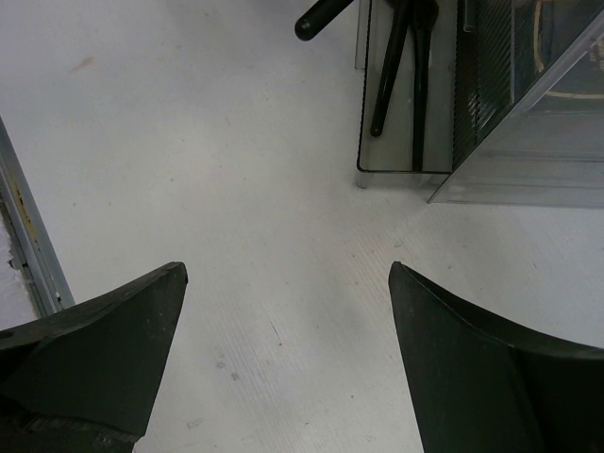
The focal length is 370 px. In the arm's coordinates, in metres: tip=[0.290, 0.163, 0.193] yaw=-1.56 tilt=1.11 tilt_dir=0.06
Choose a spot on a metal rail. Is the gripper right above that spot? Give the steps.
Metal rail: pixel (29, 236)
Spot straight below the gripper: (313, 296)
Gap right in the picture: about -0.287 m
Gap up in the picture: about 0.057 m
Picture right, in the arm's axes = (cos(yaw), sin(yaw)) = (cos(-1.56), sin(-1.56)) = (0.011, -1.000)
Picture up, in the arm's axes = (-sin(yaw), cos(yaw)) = (1.000, 0.011)
Move = gap right * picture right + gap up * picture up = -0.287 * (0.011, -1.000) + 0.057 * (1.000, 0.011) = (0.054, 0.288) m
New position = tip + move = (0.290, 0.163) + (0.054, 0.288) = (0.344, 0.451) m
Length of the move = sqrt(0.054^2 + 0.288^2) = 0.293 m
Lined up (within 0.02 m)? 0.293 >= 0.02, so no
